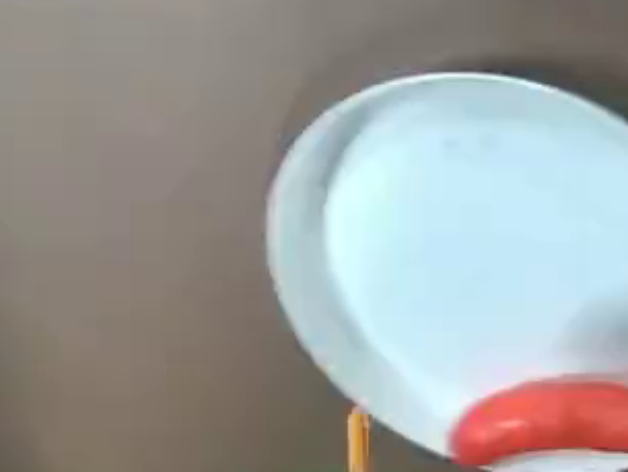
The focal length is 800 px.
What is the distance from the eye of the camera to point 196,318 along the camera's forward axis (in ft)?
1.356

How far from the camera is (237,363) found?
0.417 meters

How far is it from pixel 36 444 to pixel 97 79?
31.4 centimetres

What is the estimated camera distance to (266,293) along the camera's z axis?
0.380 metres

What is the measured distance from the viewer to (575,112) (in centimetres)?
24.8

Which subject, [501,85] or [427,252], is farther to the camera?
[427,252]

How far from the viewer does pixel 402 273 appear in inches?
12.88

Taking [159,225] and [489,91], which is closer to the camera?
[489,91]

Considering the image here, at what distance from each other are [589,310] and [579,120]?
0.256 ft

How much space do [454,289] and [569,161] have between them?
7.7cm

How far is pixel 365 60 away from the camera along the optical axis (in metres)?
0.291

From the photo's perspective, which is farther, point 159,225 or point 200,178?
point 159,225

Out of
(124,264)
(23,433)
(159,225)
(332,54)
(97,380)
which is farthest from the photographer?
(23,433)

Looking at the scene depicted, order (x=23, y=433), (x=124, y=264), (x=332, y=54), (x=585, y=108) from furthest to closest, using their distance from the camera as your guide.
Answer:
(x=23, y=433) → (x=124, y=264) → (x=332, y=54) → (x=585, y=108)

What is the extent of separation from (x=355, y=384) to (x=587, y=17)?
0.614ft

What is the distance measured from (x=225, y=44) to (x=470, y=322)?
0.147 metres

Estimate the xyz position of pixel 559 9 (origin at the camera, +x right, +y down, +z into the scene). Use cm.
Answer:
(7.7, -7.2, 24.8)

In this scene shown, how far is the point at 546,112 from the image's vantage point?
256 millimetres

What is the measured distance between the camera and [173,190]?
373 mm

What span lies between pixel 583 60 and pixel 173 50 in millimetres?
164

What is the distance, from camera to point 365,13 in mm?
281

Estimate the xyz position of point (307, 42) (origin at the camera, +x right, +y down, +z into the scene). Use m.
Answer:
(-0.002, -0.071, 0.299)

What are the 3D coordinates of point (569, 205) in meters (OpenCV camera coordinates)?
(0.089, -0.011, 0.273)
